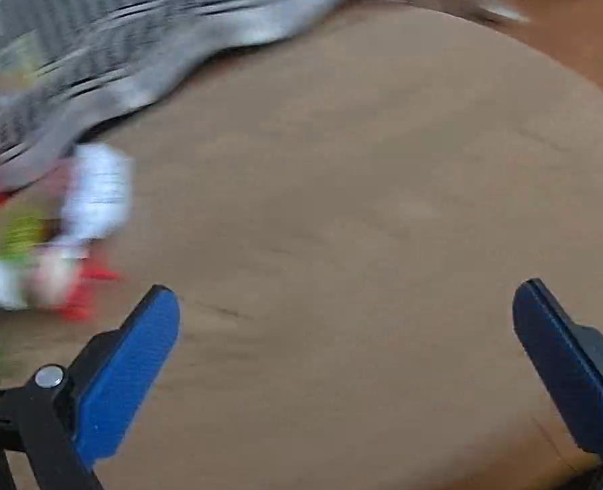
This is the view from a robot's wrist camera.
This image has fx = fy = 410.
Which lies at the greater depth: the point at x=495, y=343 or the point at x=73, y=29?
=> point at x=73, y=29
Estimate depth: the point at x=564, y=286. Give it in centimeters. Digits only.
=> 19.1
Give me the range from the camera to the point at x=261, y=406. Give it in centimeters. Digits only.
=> 22.0
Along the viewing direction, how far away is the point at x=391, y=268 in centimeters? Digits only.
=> 24.5
